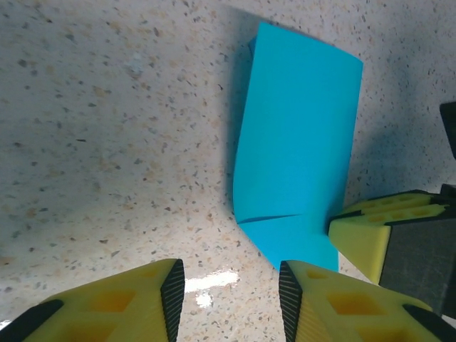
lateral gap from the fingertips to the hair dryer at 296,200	Not in the image
paper (x, y)	299,142
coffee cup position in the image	No coffee cup in view
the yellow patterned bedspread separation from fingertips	Can't see any yellow patterned bedspread
